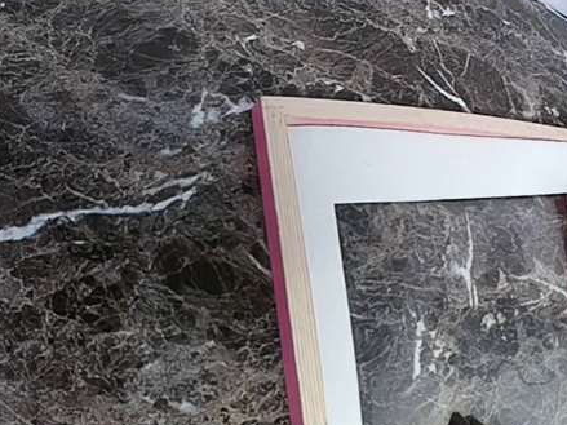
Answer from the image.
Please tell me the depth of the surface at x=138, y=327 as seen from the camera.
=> 9 inches
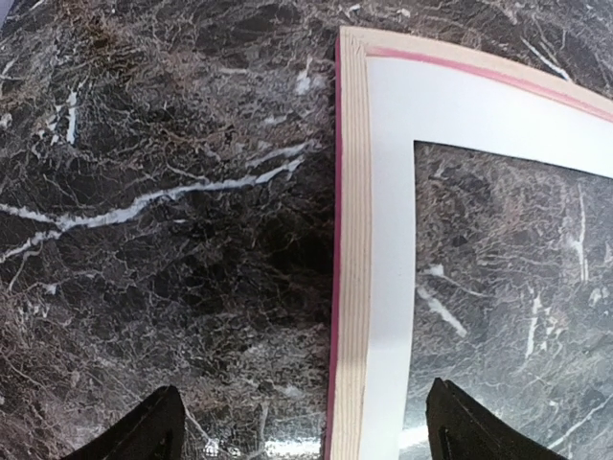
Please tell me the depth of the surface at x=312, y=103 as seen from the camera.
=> 7 inches
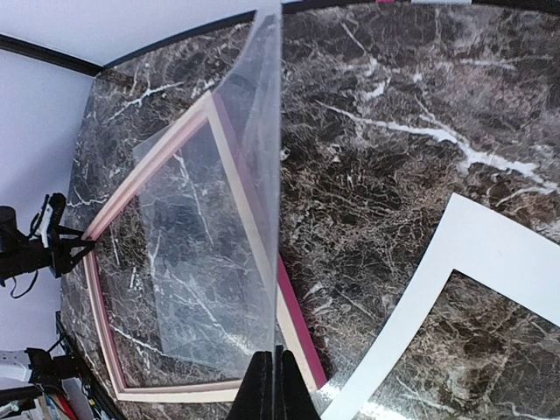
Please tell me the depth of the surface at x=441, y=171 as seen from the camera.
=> 8 inches
